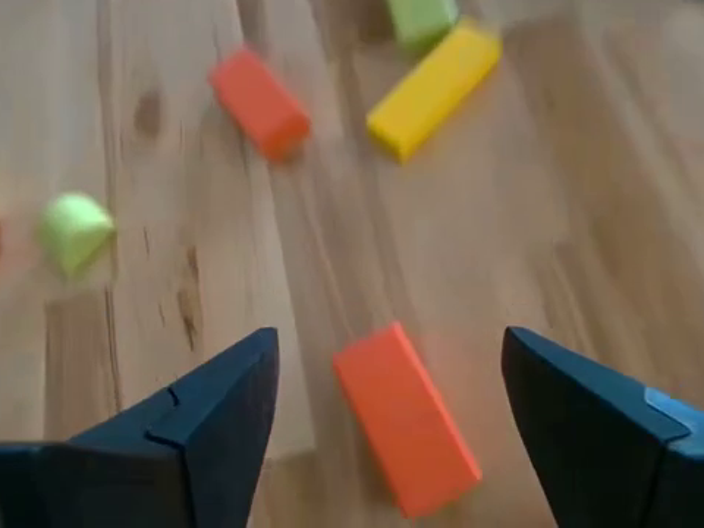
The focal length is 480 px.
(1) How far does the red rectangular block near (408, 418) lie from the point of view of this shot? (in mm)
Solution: The distance between the lens and the red rectangular block near (408, 418) is 165 mm.
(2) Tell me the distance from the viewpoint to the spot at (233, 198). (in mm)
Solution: The distance from the camera to the spot at (233, 198) is 248 mm.
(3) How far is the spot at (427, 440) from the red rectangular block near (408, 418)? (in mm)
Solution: The spot at (427, 440) and the red rectangular block near (408, 418) sit about 10 mm from each other.
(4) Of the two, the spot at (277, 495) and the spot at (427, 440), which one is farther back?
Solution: Of the spot at (277, 495) and the spot at (427, 440), the more distant from the viewpoint is the spot at (277, 495).
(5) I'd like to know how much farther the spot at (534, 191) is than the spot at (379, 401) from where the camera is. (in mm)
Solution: The difference in camera distance, the spot at (534, 191) minus the spot at (379, 401), is 45 mm.
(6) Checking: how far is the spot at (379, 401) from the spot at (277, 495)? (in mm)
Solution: The spot at (379, 401) and the spot at (277, 495) sit about 67 mm from each other.
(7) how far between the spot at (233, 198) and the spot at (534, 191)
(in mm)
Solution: The spot at (534, 191) lies at a distance from the spot at (233, 198) of about 148 mm.
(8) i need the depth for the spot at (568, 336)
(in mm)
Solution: The spot at (568, 336) is at a depth of 191 mm.
